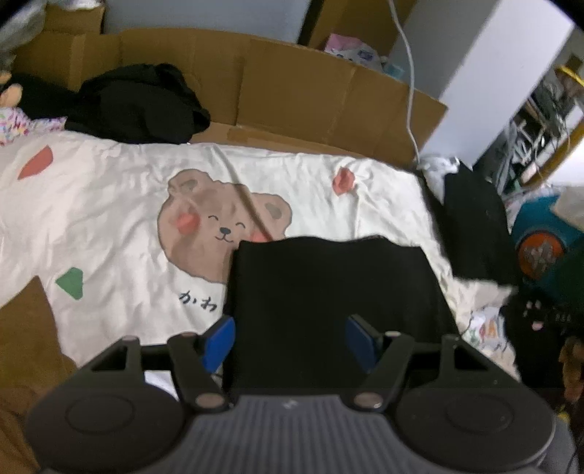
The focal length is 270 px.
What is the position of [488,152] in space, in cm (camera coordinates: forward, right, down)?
(57.8, 57.5, -29.9)

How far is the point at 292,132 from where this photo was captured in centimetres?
56.4

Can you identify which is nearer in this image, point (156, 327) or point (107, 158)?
point (156, 327)

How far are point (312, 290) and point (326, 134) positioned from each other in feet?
1.310

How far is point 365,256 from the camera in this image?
36.5 cm

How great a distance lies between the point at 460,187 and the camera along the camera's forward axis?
510 mm

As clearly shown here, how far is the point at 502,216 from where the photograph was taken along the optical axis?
52.3 cm

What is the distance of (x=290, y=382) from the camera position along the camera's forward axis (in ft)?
0.894

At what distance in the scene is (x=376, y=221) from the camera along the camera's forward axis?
47.1cm

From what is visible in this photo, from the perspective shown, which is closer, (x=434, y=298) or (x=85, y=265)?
(x=85, y=265)

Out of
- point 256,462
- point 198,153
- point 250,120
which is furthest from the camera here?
point 250,120

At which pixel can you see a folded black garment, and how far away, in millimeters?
(329,292), 328 millimeters

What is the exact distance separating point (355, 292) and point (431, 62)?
57.6cm

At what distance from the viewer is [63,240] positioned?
0.294 metres

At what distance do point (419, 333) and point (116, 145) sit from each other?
0.592m

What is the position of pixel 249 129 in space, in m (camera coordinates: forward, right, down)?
(0.553, -0.087, -0.282)

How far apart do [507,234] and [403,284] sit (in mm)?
411

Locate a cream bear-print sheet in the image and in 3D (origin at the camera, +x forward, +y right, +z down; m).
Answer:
[110, 204], at (0.345, -0.274, -0.079)

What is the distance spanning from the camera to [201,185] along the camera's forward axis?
0.407 metres
